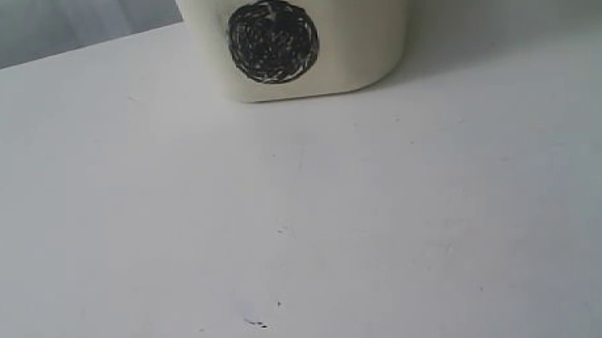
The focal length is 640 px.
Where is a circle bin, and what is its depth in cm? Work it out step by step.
Location: (362, 33)
Endpoints: (194, 34), (405, 34)
Apparent size = 405 − 194 = 211 px
Real size ≈ 15.4 cm
Distance from the camera = focal length × real size / apparent size = 640 × 15.4 / 211 = 46.7 cm
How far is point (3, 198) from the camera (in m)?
0.491
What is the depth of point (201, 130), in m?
0.500
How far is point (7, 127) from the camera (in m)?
0.588
